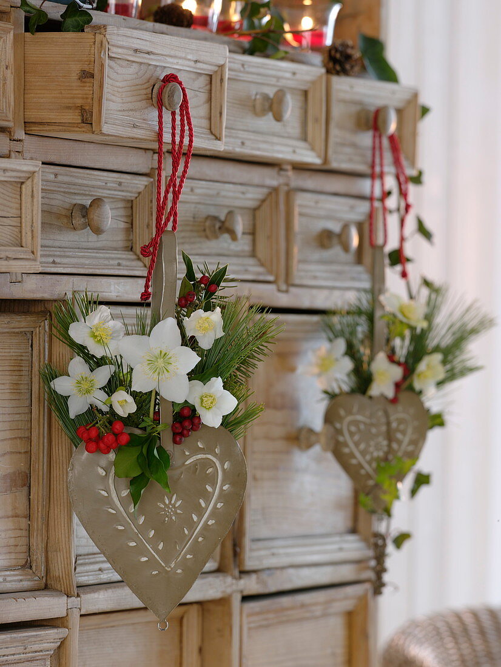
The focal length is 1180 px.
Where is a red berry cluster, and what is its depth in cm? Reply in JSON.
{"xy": [102, 437], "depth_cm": 98.5}
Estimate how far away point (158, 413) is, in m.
1.01
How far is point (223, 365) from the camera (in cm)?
101.6
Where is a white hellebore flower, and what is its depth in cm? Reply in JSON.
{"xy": [160, 361], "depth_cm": 97.3}
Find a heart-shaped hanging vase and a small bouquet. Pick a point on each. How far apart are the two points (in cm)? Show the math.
Heart-shaped hanging vase: at (161, 515), depth ≈ 101.2 cm
Small bouquet: at (158, 371), depth ≈ 97.3 cm
Gap in the image plane ≈ 12.6 cm
Depth gap = 101.2 - 97.3 = 3.9 cm
Total distance = √(gap in the image plane² + depth gap²) = √(12.6² + 3.9²) = 13.2 cm
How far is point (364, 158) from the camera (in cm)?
122.0
